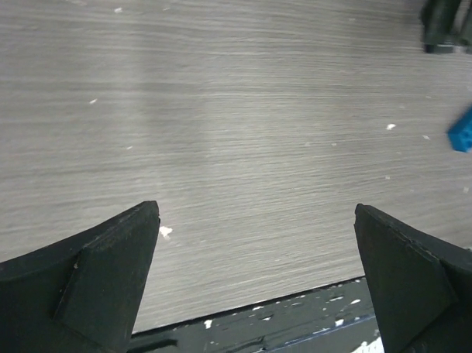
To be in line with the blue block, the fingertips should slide 26.9 cm right.
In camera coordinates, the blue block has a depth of 43.1 cm.
